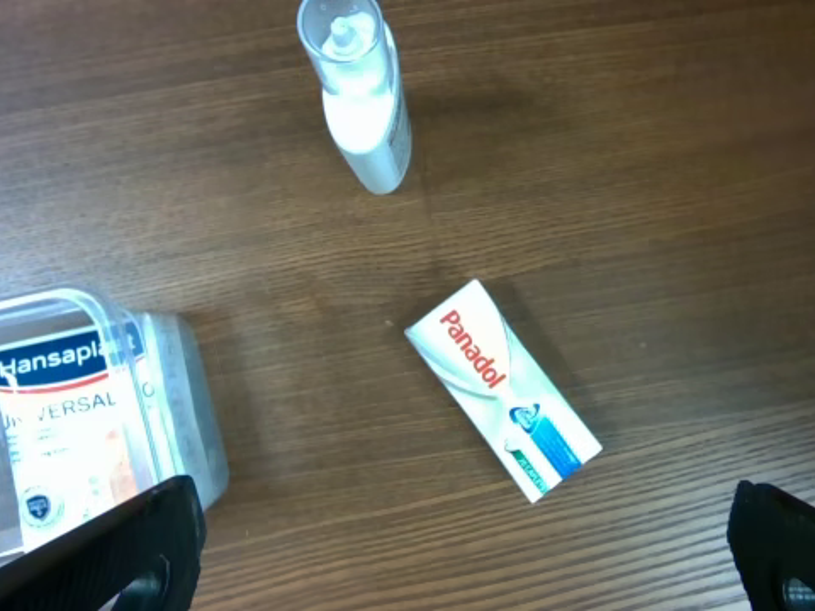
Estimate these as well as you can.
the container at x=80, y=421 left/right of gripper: left
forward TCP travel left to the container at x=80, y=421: 14.8 cm
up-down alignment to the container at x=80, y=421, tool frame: 9.4 cm down
